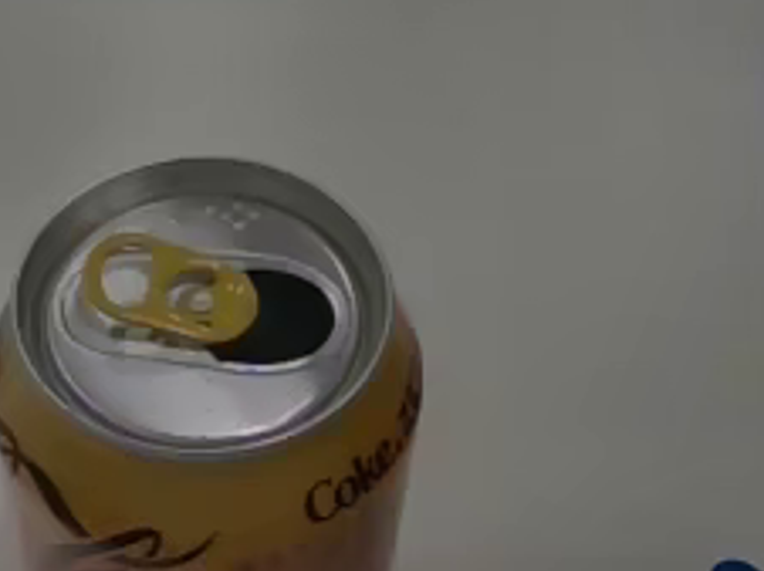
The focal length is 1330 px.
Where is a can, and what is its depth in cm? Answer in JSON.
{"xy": [207, 434], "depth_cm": 17.9}
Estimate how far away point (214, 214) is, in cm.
20.3
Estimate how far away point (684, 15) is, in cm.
42.5
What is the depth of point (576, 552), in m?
0.30
